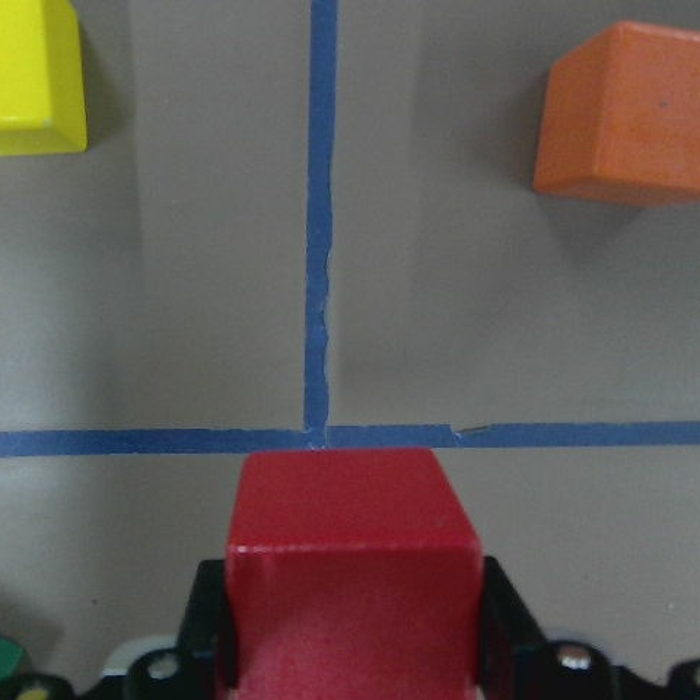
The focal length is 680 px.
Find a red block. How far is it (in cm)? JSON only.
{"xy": [355, 560], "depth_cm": 13.0}
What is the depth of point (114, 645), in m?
0.273
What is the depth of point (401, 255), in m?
0.262
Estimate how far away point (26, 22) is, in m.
0.198
